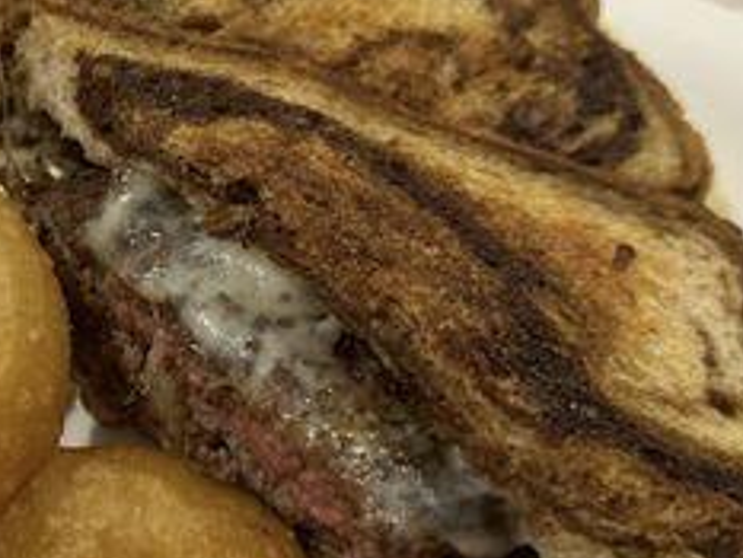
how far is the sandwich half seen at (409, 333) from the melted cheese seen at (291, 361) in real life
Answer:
~0.8in
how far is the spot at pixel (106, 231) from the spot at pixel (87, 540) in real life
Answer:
~1.7in
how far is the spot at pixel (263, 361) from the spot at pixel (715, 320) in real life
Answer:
~2.2in
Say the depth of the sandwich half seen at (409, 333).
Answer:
~10.6in
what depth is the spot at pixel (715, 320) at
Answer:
~11.1in
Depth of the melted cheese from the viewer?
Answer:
~11.1in
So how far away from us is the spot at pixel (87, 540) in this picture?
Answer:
~11.2in
